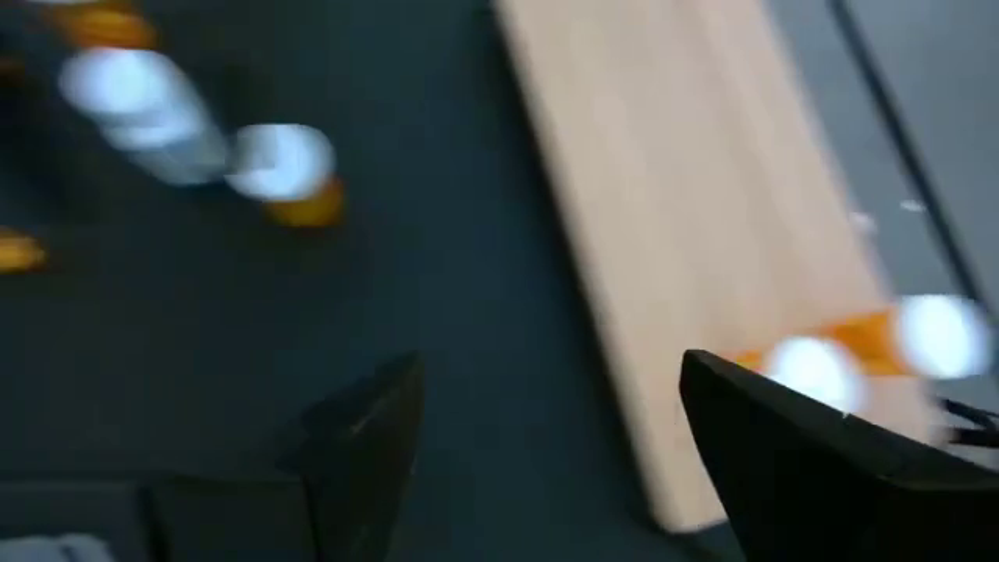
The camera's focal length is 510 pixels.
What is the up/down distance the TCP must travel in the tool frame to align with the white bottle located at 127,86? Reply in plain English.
For the arm to point straight at the white bottle located at 127,86, its up/down shift in the gripper's own frame is 6.0 centimetres up.
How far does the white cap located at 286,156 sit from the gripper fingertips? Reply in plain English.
The distance separating the white cap located at 286,156 from the fingertips is 24.2 centimetres.
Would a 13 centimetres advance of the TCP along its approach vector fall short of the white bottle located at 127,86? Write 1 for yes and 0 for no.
1
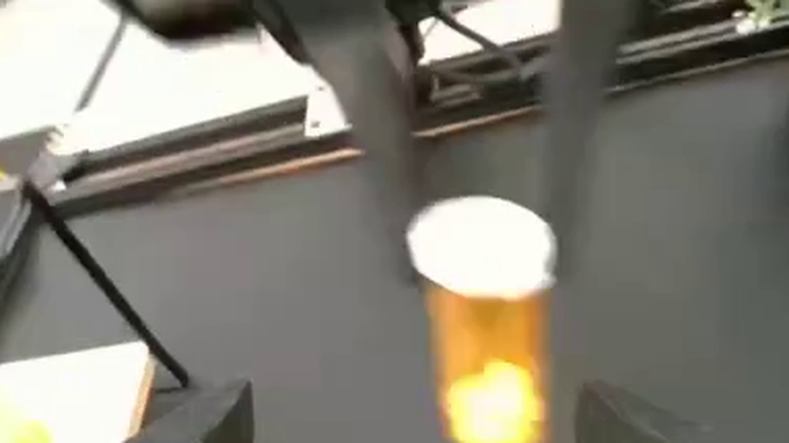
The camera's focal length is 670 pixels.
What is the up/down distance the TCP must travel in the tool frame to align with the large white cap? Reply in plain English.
For the arm to point straight at the large white cap, its up/down shift in the gripper's own frame is 1.7 centimetres up.
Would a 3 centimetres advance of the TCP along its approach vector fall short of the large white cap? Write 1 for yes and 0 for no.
1
